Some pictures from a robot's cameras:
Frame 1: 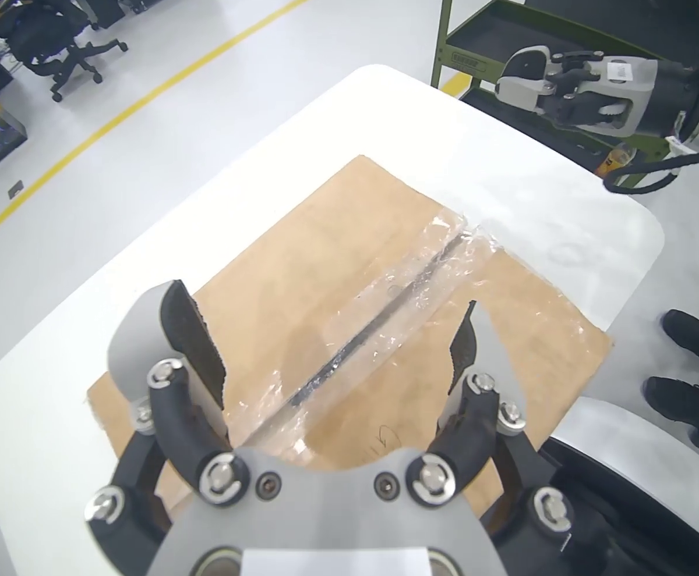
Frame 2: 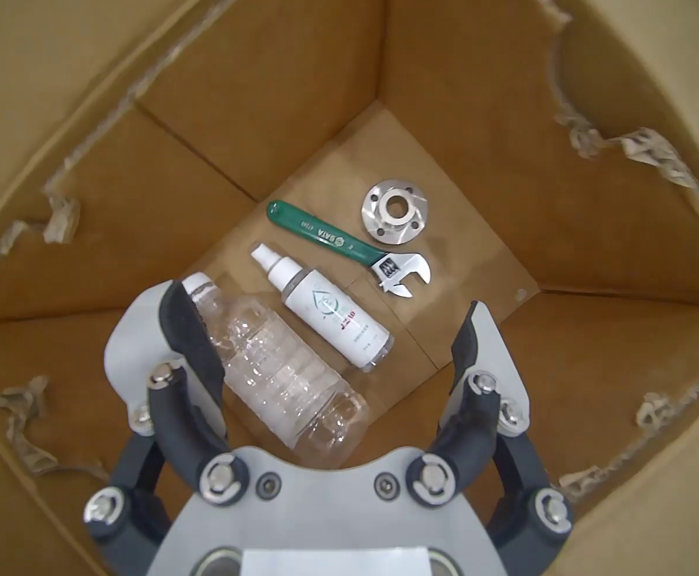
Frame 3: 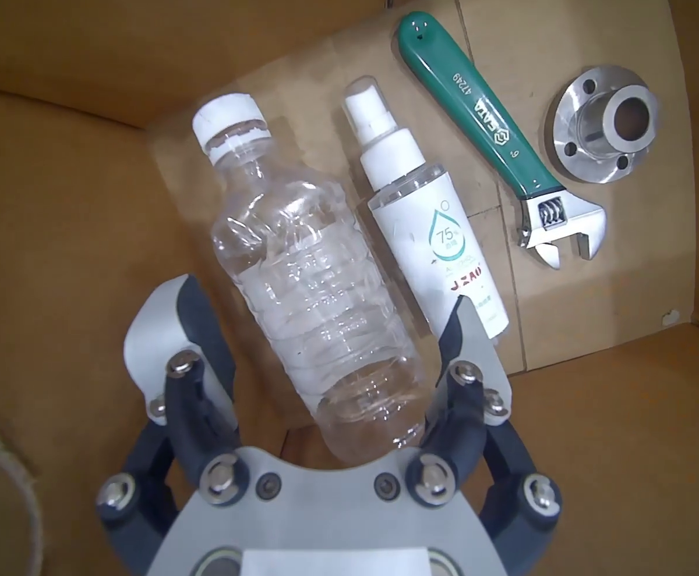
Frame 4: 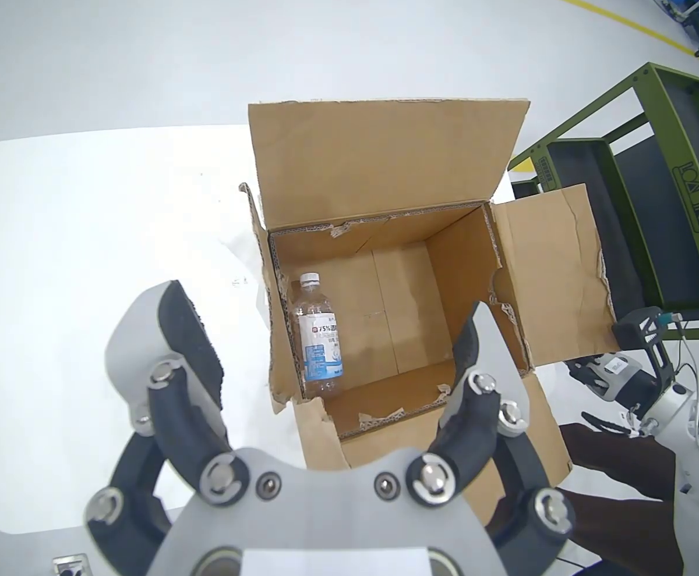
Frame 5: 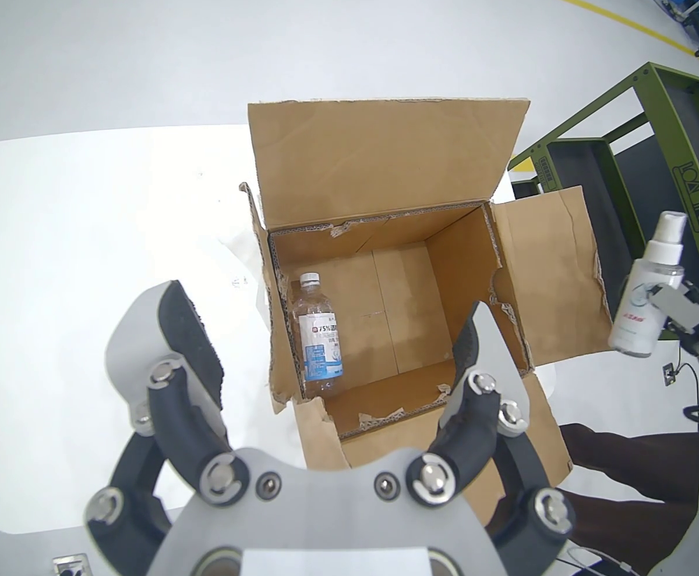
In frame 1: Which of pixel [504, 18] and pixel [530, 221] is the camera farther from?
pixel [504, 18]
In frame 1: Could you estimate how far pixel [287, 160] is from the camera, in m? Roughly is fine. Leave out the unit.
0.48
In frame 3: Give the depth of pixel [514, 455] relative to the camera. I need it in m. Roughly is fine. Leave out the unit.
0.08
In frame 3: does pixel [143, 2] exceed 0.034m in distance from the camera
Yes.
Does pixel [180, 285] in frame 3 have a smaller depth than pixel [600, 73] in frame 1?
Yes.
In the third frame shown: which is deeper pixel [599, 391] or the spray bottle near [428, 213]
pixel [599, 391]
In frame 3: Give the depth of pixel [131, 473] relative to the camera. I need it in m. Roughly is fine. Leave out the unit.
0.07
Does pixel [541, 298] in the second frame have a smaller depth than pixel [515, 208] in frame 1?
Yes.
